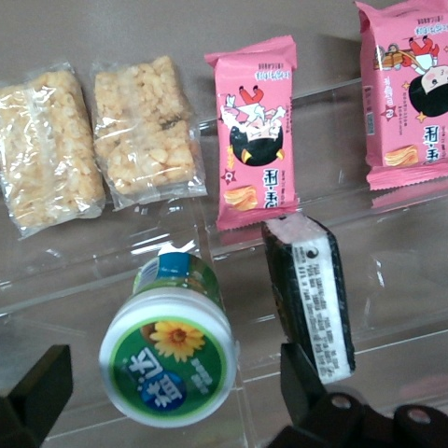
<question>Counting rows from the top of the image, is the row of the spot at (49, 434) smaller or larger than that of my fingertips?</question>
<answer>Larger.</answer>
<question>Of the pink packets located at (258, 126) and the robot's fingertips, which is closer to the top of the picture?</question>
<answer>The pink packets located at (258, 126).</answer>
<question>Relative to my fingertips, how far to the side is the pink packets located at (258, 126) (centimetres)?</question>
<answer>Right 4.4 centimetres.</answer>
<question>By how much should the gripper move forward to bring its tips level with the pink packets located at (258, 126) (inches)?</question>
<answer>3.3 inches.</answer>
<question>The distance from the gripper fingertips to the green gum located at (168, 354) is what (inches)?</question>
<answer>0.7 inches.</answer>
